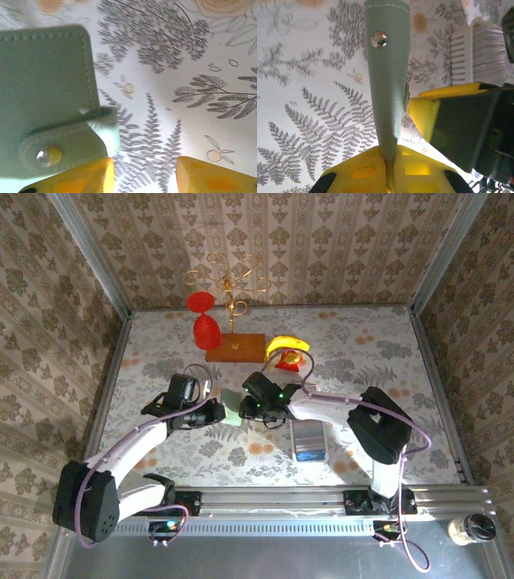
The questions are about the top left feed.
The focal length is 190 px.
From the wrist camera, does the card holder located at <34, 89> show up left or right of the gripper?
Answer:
left
